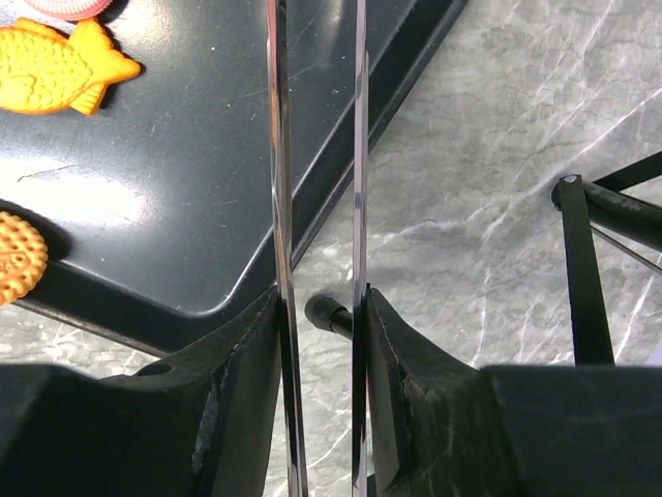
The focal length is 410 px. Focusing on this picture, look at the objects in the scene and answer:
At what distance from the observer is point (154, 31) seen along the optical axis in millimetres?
179

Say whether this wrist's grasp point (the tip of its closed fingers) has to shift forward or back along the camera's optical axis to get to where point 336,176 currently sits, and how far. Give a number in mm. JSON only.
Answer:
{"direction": "forward", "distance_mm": 48}

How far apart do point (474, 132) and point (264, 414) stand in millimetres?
183

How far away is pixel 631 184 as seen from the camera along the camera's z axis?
0.675ft

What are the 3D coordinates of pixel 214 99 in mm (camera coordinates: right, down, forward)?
(-59, -70, 194)

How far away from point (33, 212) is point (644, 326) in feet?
1.33

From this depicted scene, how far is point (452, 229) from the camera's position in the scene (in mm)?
245

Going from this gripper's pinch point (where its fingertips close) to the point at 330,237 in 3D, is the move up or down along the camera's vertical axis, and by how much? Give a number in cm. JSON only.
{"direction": "up", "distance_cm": 2.3}

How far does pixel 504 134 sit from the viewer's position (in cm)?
22.7

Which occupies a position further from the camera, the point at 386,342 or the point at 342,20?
the point at 342,20

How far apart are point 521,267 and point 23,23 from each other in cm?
28.5

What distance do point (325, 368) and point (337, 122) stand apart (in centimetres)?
15.5

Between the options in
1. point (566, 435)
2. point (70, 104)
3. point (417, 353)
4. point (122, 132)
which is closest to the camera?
point (566, 435)

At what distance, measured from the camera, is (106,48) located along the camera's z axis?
17.0cm

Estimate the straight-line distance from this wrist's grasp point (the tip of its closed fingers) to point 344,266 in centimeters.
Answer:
9.3

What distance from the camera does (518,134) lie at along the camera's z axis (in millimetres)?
229

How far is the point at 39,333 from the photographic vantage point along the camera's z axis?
224 millimetres

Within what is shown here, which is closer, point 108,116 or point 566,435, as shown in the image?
point 566,435

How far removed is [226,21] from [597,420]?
20.3cm

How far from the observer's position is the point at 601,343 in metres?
0.14

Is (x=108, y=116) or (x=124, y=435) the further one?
(x=108, y=116)

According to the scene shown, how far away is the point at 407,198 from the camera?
0.760 feet

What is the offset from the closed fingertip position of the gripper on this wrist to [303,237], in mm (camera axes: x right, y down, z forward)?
(-12, -23, 55)

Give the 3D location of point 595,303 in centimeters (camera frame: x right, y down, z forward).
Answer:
(9.5, 2.1, 14.9)

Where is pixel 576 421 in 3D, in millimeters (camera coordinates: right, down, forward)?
(18, 13, 31)

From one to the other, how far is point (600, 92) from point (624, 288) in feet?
0.47

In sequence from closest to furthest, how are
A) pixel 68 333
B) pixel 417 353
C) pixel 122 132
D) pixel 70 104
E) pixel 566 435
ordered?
pixel 566 435
pixel 417 353
pixel 70 104
pixel 122 132
pixel 68 333
